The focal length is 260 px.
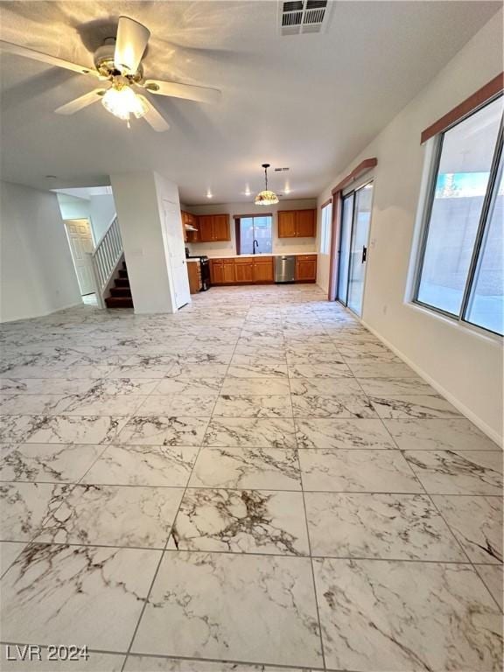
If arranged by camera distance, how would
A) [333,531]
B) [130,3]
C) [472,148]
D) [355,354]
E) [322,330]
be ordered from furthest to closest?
[322,330]
[355,354]
[472,148]
[130,3]
[333,531]

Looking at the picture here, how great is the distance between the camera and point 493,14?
5.16ft

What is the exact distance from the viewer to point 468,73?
1.83 metres

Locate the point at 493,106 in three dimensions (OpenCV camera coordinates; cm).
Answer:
(164, -156, 177)

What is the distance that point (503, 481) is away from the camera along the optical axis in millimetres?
1403

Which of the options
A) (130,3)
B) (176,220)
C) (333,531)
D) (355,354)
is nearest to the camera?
(333,531)

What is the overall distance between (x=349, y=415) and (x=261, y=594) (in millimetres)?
1281

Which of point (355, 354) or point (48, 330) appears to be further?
point (48, 330)

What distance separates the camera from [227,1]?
141 cm

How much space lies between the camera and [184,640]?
875mm

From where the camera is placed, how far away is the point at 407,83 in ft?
7.30

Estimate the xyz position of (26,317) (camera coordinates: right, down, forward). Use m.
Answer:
(-4.63, -0.39, 5.36)

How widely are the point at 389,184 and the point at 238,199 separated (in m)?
5.35

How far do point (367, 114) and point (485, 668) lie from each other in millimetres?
3921

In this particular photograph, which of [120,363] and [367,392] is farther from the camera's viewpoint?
[120,363]

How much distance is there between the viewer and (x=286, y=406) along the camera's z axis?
213 cm

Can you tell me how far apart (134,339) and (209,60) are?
320cm

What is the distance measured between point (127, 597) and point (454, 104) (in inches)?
140

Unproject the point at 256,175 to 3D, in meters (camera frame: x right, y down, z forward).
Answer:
(0.09, -3.09, 5.01)

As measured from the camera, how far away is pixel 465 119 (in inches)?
78.4

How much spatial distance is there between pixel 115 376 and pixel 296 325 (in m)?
2.72

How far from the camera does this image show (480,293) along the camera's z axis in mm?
1913

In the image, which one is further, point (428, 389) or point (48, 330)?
point (48, 330)
